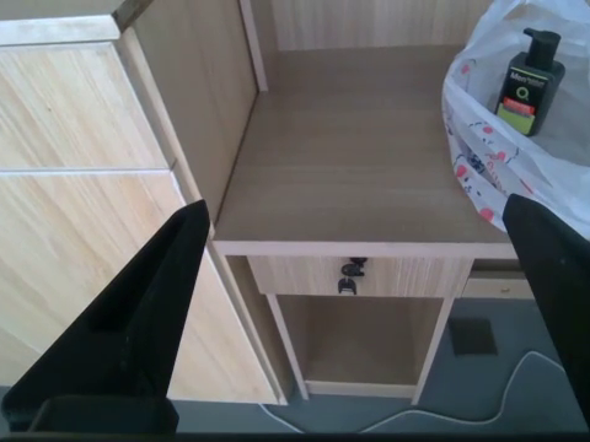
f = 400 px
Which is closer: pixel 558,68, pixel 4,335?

Pixel 558,68

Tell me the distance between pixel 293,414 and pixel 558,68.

0.862 metres

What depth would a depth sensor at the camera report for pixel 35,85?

0.345 metres

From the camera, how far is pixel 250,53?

0.611 metres

